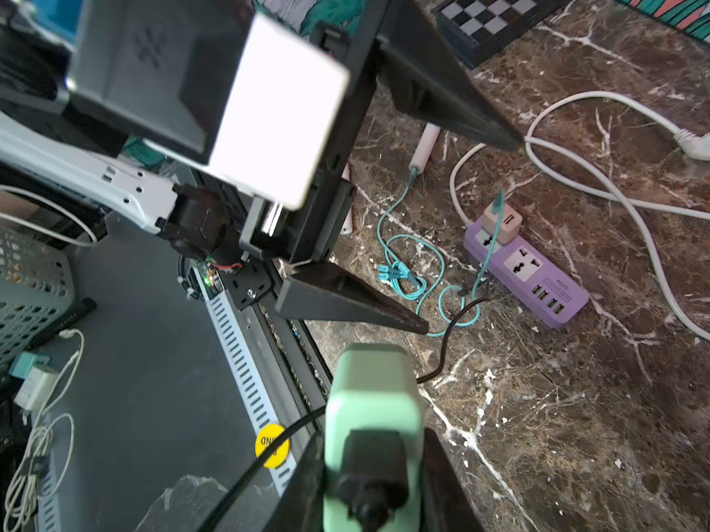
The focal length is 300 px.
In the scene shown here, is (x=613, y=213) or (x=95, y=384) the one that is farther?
(x=95, y=384)

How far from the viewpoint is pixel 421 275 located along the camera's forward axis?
432mm

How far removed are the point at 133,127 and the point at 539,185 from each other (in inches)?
19.09

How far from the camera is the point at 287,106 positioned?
6.4 cm

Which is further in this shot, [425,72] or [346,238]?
[346,238]

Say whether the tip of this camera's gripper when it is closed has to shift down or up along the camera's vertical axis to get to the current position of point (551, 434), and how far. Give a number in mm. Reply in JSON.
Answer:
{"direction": "down", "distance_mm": 128}

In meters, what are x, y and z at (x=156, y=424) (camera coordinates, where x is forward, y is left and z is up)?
(0.476, 0.309, -0.232)

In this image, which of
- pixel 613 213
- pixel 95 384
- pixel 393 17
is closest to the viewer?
pixel 393 17

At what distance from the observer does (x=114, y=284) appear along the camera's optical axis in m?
0.598

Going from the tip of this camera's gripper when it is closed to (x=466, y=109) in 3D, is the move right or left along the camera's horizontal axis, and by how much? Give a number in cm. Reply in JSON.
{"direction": "right", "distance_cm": 4.5}

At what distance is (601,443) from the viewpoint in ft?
1.023

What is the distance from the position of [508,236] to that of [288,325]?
33.3 cm

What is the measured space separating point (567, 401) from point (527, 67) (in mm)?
489

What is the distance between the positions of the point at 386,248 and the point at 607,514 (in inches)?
14.86

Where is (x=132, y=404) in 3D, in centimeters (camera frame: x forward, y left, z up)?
(49.8, 36.1, -21.1)

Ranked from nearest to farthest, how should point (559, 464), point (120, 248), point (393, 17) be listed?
point (393, 17), point (559, 464), point (120, 248)

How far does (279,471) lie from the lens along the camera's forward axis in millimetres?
400

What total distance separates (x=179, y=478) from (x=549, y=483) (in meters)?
0.491

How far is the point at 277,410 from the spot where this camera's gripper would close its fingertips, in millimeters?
382

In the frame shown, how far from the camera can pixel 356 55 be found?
125 millimetres

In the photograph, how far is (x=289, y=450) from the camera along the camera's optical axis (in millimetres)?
405

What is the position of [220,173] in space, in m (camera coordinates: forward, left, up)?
(0.066, 0.029, 0.019)

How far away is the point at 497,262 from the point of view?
377 mm

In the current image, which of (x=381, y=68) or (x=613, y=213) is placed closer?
(x=381, y=68)

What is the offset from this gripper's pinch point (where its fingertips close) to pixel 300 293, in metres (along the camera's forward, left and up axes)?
(0.051, 0.031, 0.040)

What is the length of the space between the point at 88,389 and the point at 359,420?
668 mm

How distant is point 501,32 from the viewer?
0.493 metres
